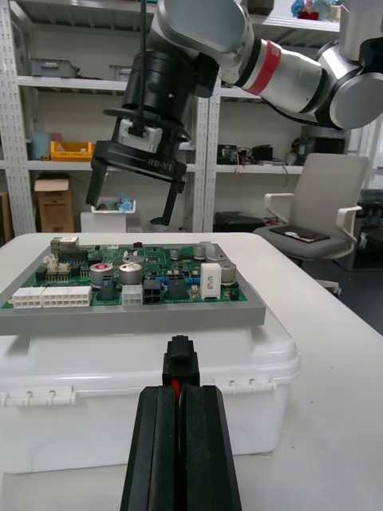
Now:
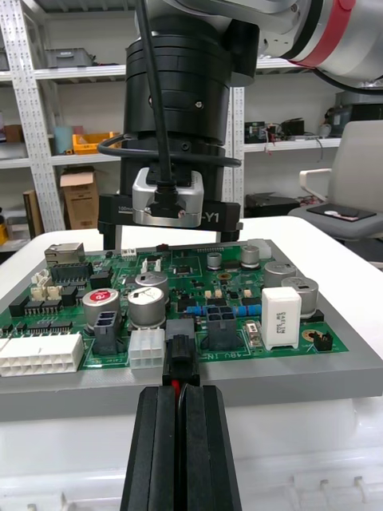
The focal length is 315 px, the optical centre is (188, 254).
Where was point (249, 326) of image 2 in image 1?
[193, 287]
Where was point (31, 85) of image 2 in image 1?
[13, 89]
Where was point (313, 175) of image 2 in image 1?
[277, 198]
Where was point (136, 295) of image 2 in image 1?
[124, 266]
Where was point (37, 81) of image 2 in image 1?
[20, 86]
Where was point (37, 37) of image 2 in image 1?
[21, 44]
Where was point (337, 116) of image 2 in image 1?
[302, 146]
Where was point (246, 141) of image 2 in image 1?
[218, 162]
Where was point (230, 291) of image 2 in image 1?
[184, 271]
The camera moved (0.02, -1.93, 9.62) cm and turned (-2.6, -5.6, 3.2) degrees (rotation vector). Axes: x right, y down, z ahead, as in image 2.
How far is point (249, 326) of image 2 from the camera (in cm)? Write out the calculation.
Same point in image 1: (193, 287)
Lens distortion: small
Without the rotation = (193, 287) rotated by (2.6, 5.6, -3.2) degrees = (225, 272)
Disparity in y = 272 - 326 = -54 px
Pixels from centre = 272 - 254 = 18 px
Depth = (focal length × move down - pixels from centre × move ahead) / disparity = (315 × (-1.93) - 18 × 9.62) / (-54) = (-607.95 - 173.16) / (-54) = -781.11 / (-54) = 14.5 cm
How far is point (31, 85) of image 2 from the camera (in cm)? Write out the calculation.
Same point in image 1: (13, 89)
Lens distortion: small
Without the rotation = (13, 89) rotated by (2.6, 5.6, -3.2) degrees = (39, 88)
Disparity in x = 39 - 31 = 8 px, too small to triangulate
Depth by eye ≈ 211.6 cm
